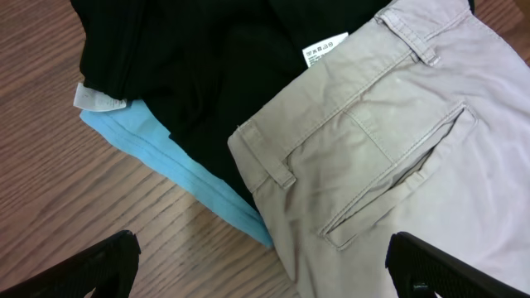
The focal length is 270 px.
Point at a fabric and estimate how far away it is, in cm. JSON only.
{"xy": [129, 127], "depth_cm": 21.1}
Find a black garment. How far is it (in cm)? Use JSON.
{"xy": [203, 56], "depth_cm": 18.6}
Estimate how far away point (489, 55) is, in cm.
19.4
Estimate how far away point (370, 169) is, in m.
0.188
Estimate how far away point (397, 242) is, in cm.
9.0
